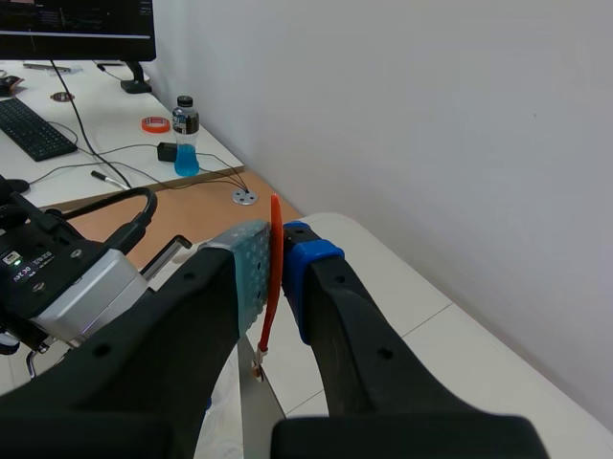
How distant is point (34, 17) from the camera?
1088 mm

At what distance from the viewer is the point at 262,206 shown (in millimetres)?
1056

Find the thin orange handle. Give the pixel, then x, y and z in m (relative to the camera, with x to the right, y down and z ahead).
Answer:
(274, 277), at (-0.012, 0.017, 0.124)

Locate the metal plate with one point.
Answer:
(257, 420)

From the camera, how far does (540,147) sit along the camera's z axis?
0.545 m

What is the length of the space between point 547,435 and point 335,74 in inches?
28.68

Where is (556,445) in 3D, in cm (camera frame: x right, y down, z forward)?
(27.7, 24.6, 41.7)

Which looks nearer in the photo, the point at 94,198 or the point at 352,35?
the point at 352,35

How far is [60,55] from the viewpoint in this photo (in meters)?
1.172

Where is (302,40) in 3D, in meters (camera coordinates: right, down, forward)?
(-0.022, -0.434, 0.866)

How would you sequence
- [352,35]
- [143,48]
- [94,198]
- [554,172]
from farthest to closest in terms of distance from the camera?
[143,48] → [94,198] → [352,35] → [554,172]

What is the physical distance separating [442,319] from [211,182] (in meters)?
0.791

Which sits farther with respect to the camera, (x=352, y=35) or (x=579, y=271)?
(x=352, y=35)

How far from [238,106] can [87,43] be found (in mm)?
542

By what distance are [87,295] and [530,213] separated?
60.9 cm

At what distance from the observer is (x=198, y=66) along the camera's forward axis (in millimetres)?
1293

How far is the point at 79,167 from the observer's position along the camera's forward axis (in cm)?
103.3

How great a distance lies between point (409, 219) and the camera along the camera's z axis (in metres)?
0.772

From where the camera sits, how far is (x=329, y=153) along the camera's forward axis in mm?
900
